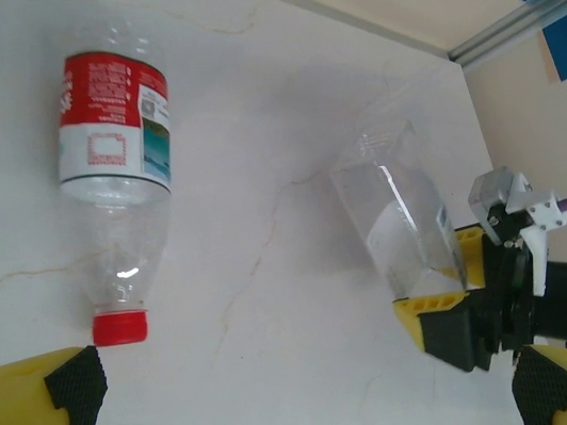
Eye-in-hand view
Depth estimate for the red-label bottle seen at column 115, row 169, please. No need to be exact. 0.26 m
Depth estimate for the white-label bottle seen at column 400, row 228, please. No need to be exact. 0.31 m
Depth estimate for the surface at column 449, row 121, please. No need to be exact. 0.66 m
